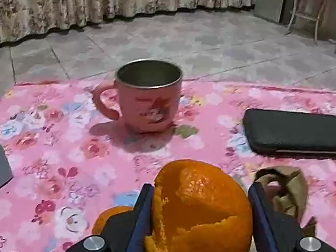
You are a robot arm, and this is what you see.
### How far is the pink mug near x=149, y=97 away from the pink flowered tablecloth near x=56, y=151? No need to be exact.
Around 129 mm

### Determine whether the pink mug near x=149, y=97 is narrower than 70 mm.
No

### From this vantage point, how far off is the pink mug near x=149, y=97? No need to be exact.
Around 297 mm

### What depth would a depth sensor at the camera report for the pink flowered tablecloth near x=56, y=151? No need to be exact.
Around 296 mm

